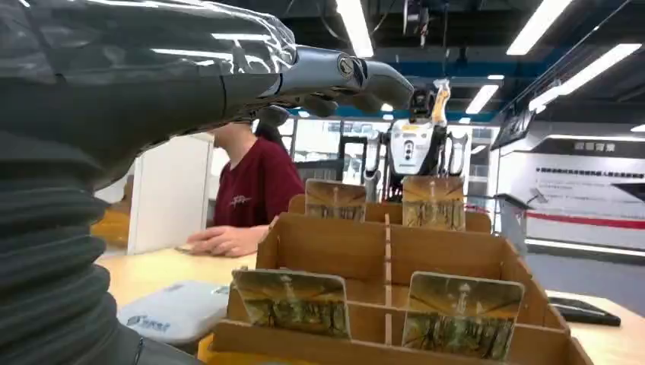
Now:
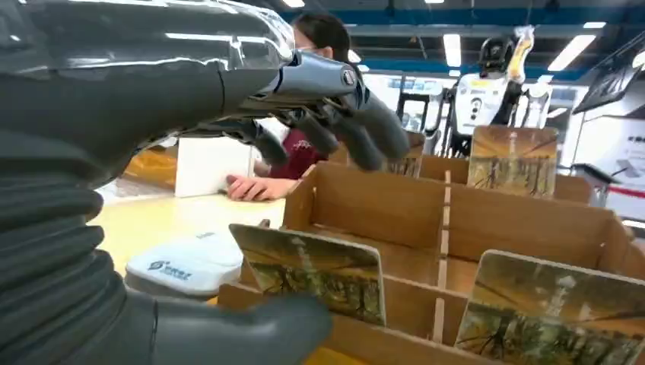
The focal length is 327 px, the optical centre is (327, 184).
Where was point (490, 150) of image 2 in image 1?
[417, 196]
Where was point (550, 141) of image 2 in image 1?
[458, 186]
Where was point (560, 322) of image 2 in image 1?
[466, 317]
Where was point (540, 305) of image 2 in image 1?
[452, 307]
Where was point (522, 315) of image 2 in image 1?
[442, 316]
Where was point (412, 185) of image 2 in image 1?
[360, 228]
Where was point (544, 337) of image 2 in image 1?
[458, 329]
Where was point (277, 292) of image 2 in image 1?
[264, 323]
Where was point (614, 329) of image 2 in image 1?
[497, 316]
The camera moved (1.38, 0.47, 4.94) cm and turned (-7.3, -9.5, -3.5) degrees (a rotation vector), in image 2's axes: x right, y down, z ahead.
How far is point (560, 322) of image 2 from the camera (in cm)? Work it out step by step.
Same point in image 1: (466, 317)
Lens distortion: small
Corrected for the turn = (466, 317) rotated by (7.3, 9.5, 3.5) degrees = (519, 290)
Shift in x = 519 - 560 = -41 px
Pixels from centre = 519 - 327 = 192 px
Depth = (focal length * move right - pixels from centre * move ahead) / shift = (327 * 1.38 - 192 * 4.94) / (-41) = (451.26 - 948.48) / (-41) = -497.22 / (-41) = 12.1 cm
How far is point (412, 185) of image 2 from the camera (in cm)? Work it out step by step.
Same point in image 1: (360, 228)
Lens distortion: small
Corrected for the turn = (360, 228) rotated by (7.3, 9.5, 3.5) degrees = (414, 190)
Shift in y = 190 - 185 = 5 px, too small to triangulate
Depth ~ 22.5 cm
